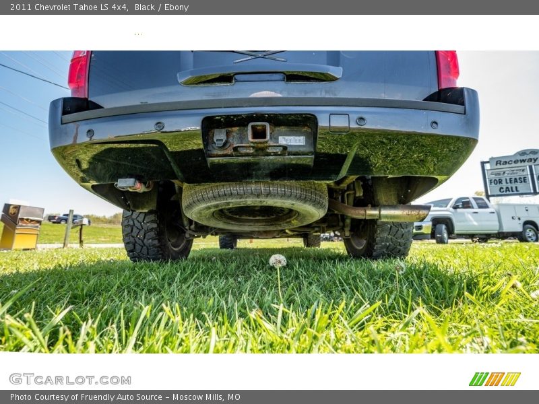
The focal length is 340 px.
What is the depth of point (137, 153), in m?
1.579
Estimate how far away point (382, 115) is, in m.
1.463
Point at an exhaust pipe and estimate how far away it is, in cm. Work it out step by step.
Location: (383, 211)
Edge pixels: (329, 206), (427, 214)
Span in pixels = √((427 − 329)² + (214 − 206)²) = 98 px
Actual span ≈ 57.0 cm
Depth = focal length × actual span / span in pixels = 340 × 57.0 / 98 = 197.8 cm
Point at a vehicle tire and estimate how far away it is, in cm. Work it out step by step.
Location: (256, 205)
Edge pixels: (183, 205), (326, 203)
Span in pixels = √((326 − 183)² + (205 − 203)²) = 143 px
Actual span ≈ 76.9 cm
Depth = focal length × actual span / span in pixels = 340 × 76.9 / 143 = 182.8 cm
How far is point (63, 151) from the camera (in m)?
1.591
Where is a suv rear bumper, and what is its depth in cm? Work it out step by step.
Location: (332, 149)
Edge pixels: (52, 142), (477, 135)
Span in pixels = √((477 − 52)² + (142 − 135)²) = 425 px
Actual span ≈ 189.0 cm
Depth = focal length × actual span / span in pixels = 340 × 189.0 / 425 = 151.2 cm
